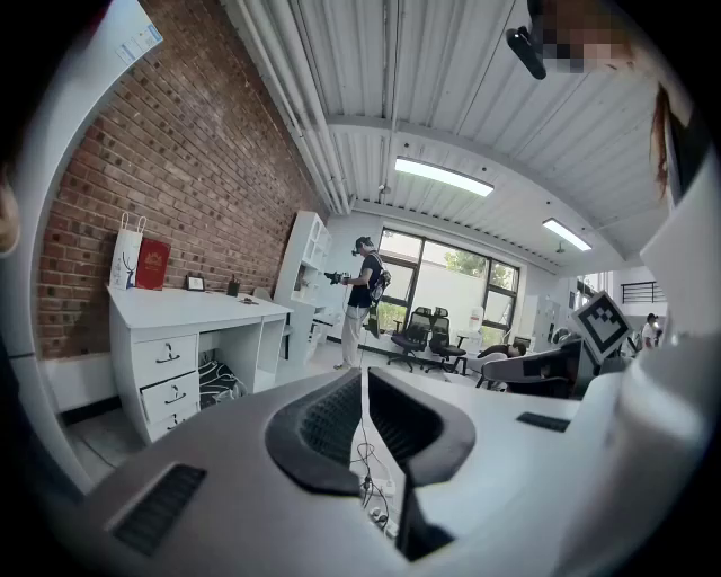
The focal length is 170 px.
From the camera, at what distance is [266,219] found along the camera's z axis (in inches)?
62.65

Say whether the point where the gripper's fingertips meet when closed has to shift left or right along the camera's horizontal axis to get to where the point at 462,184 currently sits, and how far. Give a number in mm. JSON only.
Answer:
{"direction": "right", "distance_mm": 1178}

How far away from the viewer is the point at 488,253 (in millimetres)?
3271

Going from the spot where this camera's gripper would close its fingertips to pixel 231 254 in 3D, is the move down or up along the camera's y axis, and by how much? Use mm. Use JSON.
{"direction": "up", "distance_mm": 332}

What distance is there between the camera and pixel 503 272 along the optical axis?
3.406 m

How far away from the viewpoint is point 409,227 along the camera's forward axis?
328.9 centimetres

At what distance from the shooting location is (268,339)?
4.467 ft

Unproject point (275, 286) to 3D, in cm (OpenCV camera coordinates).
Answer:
(-109.8, 0.7, 207.9)

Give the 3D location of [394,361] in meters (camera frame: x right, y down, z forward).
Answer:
(0.595, 1.282, 2.735)

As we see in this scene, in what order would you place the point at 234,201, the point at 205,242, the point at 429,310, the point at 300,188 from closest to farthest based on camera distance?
1. the point at 205,242
2. the point at 234,201
3. the point at 300,188
4. the point at 429,310

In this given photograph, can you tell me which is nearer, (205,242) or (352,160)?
(205,242)

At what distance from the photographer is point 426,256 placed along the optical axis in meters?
3.454

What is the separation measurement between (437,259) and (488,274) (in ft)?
4.309

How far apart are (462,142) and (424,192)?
1270 mm

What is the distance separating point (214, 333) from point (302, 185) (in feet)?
6.637

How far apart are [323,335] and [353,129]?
2.928 meters

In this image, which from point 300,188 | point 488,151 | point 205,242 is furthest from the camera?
point 300,188

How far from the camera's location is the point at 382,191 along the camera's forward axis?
2167mm

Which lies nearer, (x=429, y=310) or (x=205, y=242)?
(x=205, y=242)

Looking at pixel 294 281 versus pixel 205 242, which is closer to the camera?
pixel 205 242

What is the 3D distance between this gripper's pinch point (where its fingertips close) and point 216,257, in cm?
154.8

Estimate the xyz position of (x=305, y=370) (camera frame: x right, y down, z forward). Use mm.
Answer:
(-624, 971, 1801)

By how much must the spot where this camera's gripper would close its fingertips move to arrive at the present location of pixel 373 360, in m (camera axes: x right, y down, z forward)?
(0.213, 1.163, 2.552)

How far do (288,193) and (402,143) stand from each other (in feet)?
4.940

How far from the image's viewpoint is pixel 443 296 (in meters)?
3.364

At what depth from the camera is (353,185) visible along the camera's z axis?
9.189 ft

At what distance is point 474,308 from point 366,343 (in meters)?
2.181
